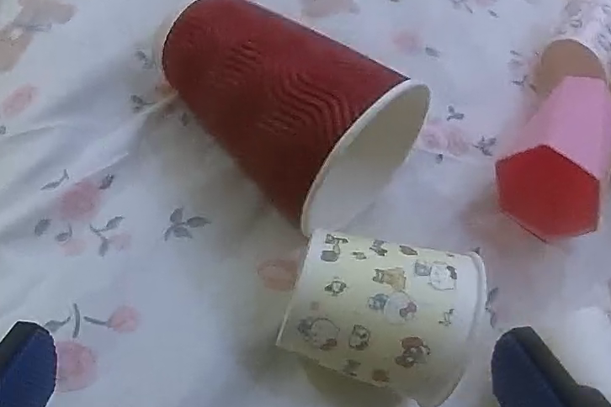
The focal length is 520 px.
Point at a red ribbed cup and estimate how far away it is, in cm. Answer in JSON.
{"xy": [313, 118], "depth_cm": 20.6}
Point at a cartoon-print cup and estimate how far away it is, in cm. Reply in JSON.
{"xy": [379, 311], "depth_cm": 18.4}
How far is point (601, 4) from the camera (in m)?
0.304
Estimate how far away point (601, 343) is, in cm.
19.8
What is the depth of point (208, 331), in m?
0.221
